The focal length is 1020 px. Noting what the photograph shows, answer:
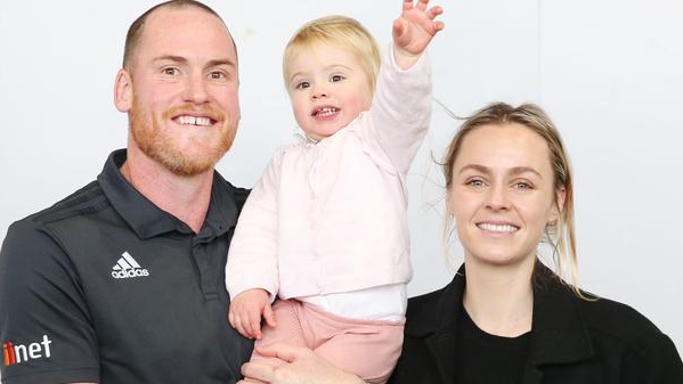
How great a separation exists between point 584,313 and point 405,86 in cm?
65

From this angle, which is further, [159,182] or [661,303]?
[661,303]

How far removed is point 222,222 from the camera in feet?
8.33

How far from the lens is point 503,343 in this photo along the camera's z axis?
7.48 ft

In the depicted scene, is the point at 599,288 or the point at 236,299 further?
the point at 599,288

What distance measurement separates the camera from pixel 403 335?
2.41m

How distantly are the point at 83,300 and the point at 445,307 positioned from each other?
32.4 inches

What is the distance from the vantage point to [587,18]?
3885 millimetres

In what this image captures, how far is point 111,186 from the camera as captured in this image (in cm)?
246

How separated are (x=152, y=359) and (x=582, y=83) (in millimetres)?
2222

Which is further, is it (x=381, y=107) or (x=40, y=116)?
(x=40, y=116)

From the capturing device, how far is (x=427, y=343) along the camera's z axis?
2.36 meters

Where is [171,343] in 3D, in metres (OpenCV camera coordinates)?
(-0.38, 0.34, 2.27)

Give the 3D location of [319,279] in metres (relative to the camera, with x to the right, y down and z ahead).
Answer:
(-0.05, 0.20, 2.35)

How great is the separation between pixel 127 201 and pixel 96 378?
442mm

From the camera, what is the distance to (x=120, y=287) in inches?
89.8

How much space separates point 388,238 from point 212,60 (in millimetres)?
632

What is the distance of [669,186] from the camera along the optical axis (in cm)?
377

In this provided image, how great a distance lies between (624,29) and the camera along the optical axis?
3833mm

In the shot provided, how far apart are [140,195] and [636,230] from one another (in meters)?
2.11

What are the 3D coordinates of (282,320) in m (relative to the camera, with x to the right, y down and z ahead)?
(-0.14, 0.30, 2.39)
